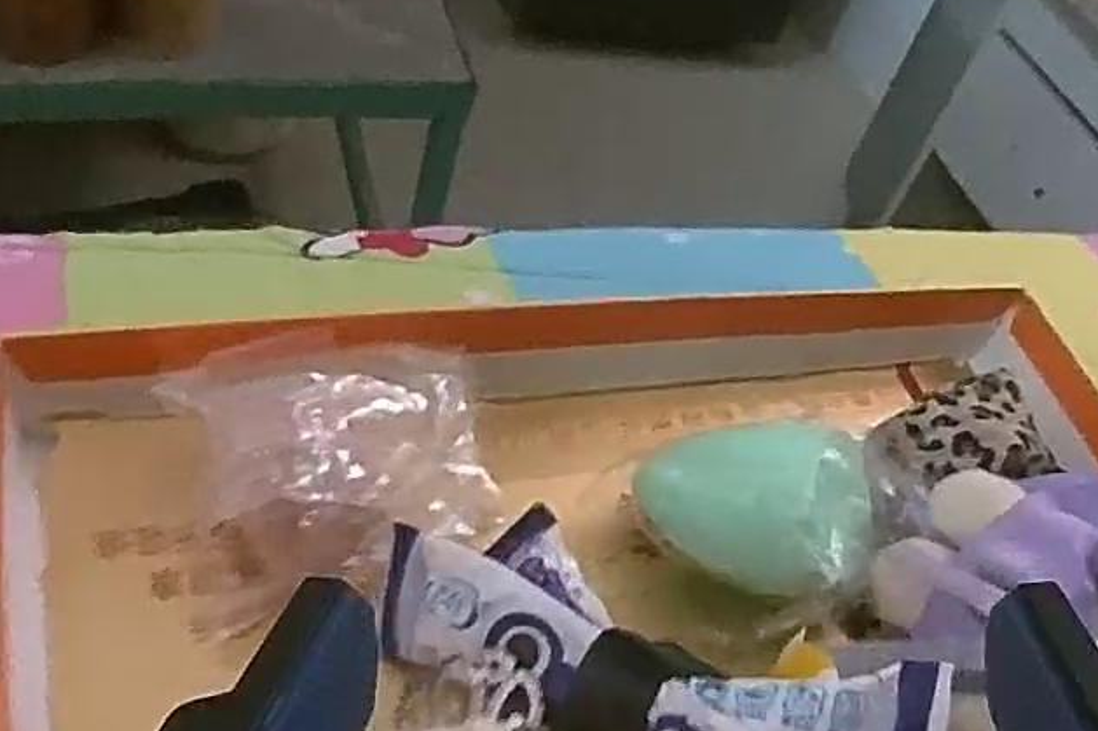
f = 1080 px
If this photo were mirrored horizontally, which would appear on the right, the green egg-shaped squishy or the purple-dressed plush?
The green egg-shaped squishy

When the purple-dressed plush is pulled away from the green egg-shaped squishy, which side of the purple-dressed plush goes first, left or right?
Right

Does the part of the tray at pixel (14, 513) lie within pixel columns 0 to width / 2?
Yes

